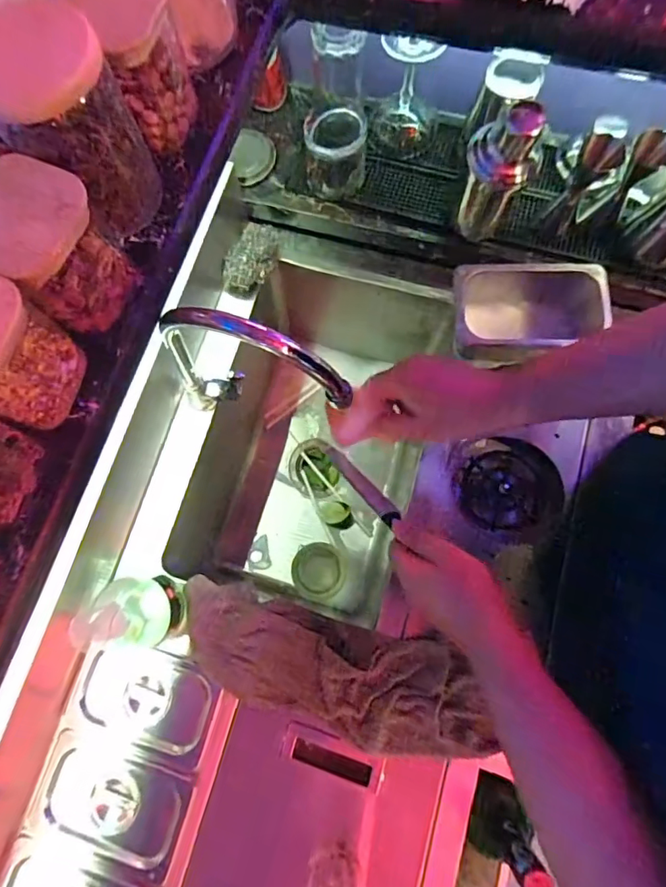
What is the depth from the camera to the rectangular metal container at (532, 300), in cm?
64.8
